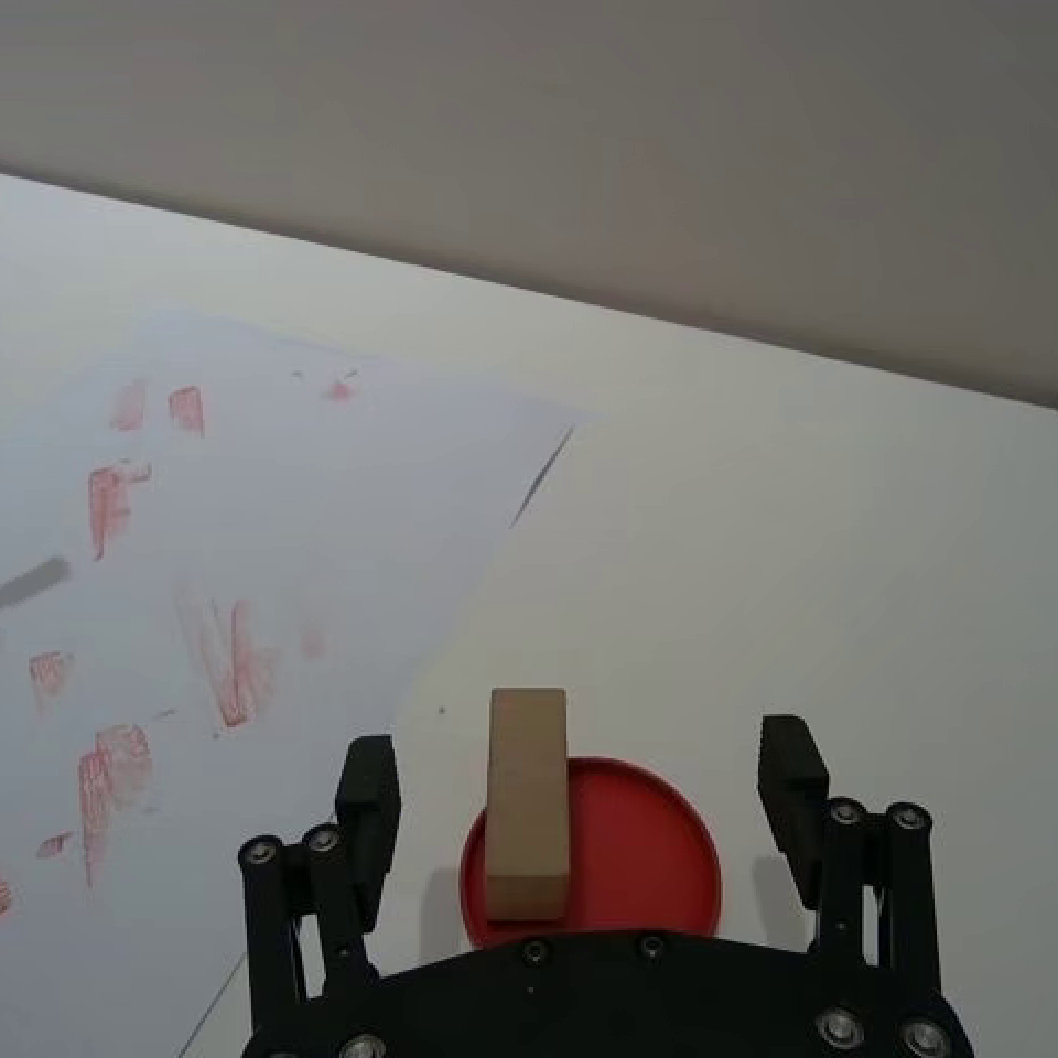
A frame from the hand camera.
Do you know how wide the stamp @ (530, 805) is? Round it.
Measured across, the stamp @ (530, 805) comes to 0.02 metres.

The stamp @ (530, 805) length? Round it.
Measured end to end, the stamp @ (530, 805) is approximately 0.05 metres.

